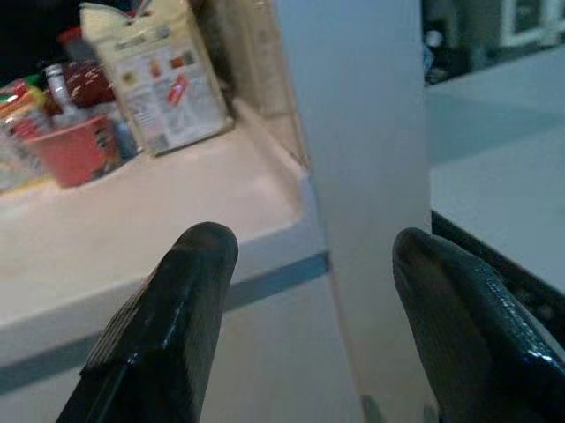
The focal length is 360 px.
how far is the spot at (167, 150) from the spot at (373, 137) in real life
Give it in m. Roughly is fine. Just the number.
0.39
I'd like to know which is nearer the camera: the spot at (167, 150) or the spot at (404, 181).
spot at (404, 181)
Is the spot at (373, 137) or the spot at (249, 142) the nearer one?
spot at (373, 137)
